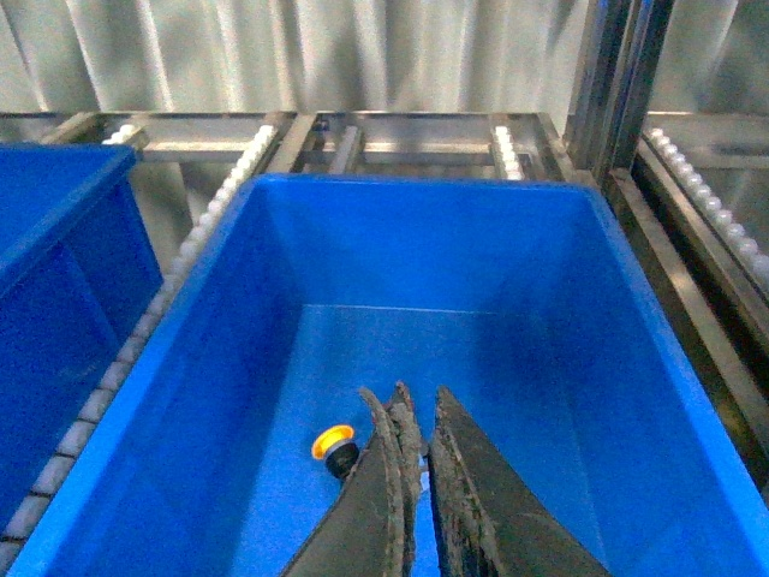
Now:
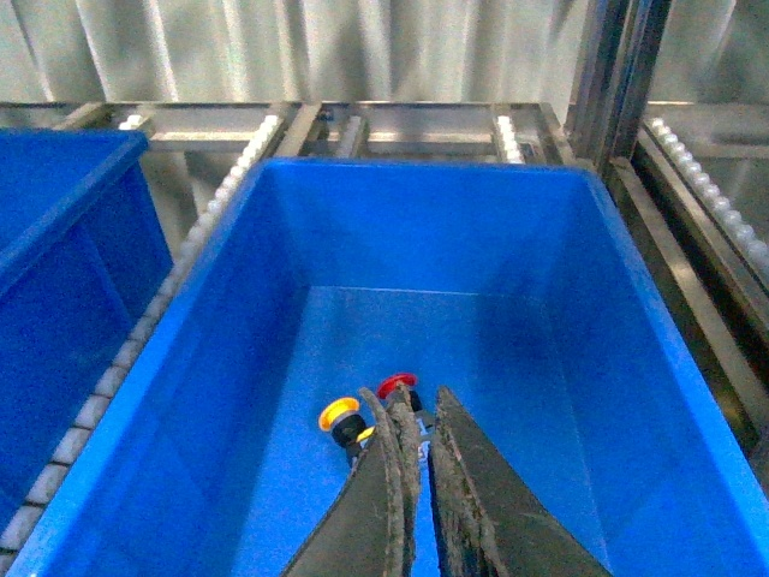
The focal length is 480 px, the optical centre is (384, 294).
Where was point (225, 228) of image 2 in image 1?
[214, 249]
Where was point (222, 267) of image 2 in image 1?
[211, 290]
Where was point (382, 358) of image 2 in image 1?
[378, 379]
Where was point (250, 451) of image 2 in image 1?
[240, 479]
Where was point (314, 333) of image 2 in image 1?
[308, 352]
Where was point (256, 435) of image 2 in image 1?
[247, 462]
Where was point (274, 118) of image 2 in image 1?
[269, 128]
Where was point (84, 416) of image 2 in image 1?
[67, 443]
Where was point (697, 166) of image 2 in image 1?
[698, 178]
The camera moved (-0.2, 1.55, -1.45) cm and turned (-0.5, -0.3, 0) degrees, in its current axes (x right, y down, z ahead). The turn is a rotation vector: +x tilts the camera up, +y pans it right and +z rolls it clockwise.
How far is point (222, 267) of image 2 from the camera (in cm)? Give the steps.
In image 1: (211, 290)
Lens distortion: small
Without the rotation = (211, 290) rotated by (0.5, 0.3, 0) degrees = (214, 286)
Disparity in y = 286 - 267 = 19 px
Pixels from centre = 286 - 294 = -8 px
Depth = (focal length * move down - pixels from centre * move ahead) / disparity = (480 * 1.55 - (-8) * (-1.45)) / 19 = (744 - 11.6) / 19 = 732.4 / 19 = 38.5 cm
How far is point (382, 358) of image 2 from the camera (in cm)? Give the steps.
In image 1: (378, 379)
Lens distortion: small
Without the rotation = (378, 379) rotated by (0.5, 0.3, 0) degrees = (381, 375)
Disparity in y = 375 - 358 = 17 px
Pixels from centre = 375 - 294 = 81 px
Depth = (focal length * move down - pixels from centre * move ahead) / disparity = (480 * 1.55 - 81 * (-1.45)) / 17 = (744 - (-117.45)) / 17 = 861.45 / 17 = 50.7 cm
